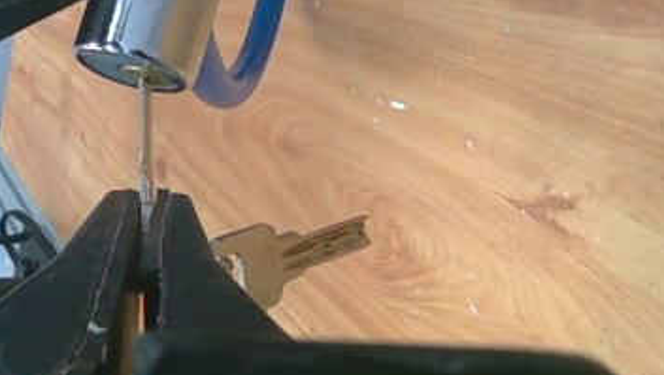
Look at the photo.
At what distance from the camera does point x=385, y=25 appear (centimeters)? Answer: Looks like 31.9 cm.
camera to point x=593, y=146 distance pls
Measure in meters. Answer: Estimated at 0.251 m.
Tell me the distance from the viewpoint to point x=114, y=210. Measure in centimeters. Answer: Estimated at 12.6 cm.
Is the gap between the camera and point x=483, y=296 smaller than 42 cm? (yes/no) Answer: yes
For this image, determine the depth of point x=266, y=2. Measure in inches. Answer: That's 13.8 in.
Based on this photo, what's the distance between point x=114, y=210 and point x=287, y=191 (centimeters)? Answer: Close to 24.2 cm.
